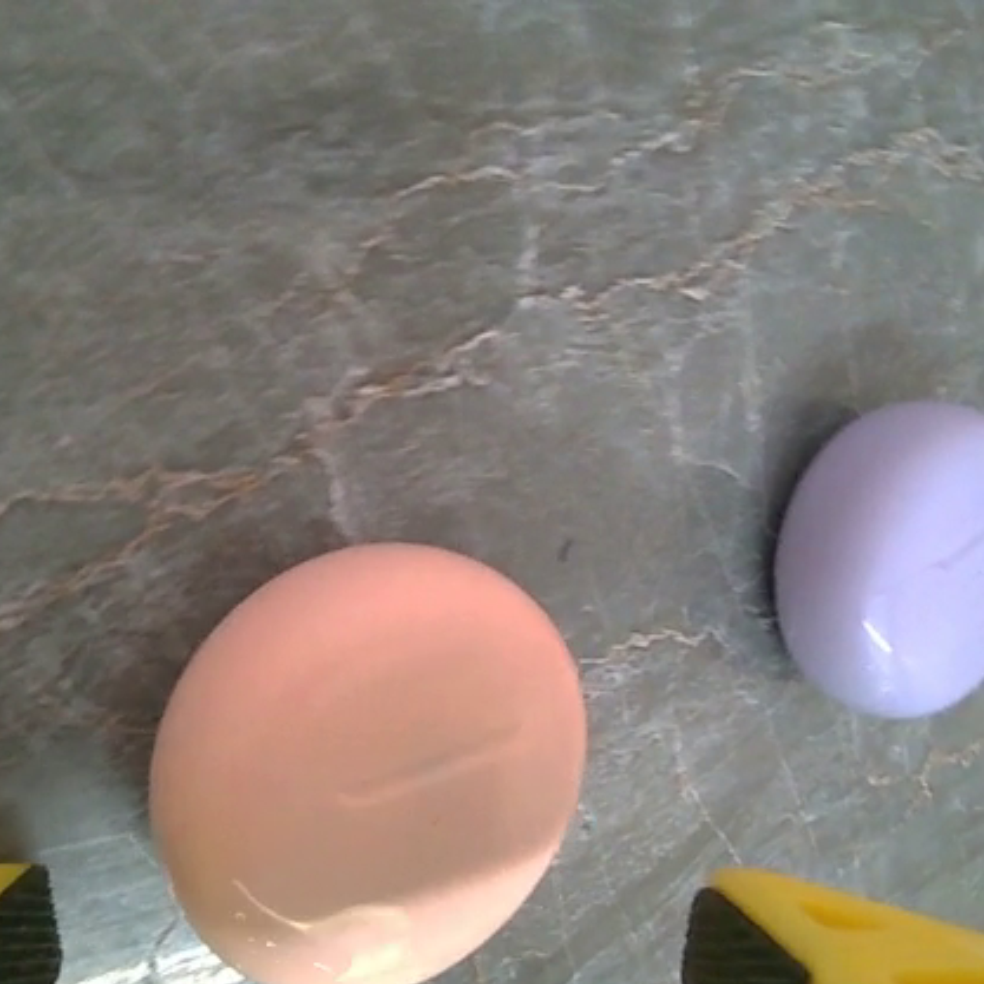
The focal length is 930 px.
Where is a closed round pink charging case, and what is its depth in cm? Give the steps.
Position in the image: (366, 768)
Edges: (200, 935), (534, 602)
Span in the image = √((534 - 200)² + (935 - 602)²) = 472 px
Real span ≈ 4.9 cm
Depth = focal length × real span / span in the image = 930 × 4.9 / 472 = 9.7 cm
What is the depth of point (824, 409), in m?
0.15
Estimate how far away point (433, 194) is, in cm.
10.5
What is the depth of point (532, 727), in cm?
10.1
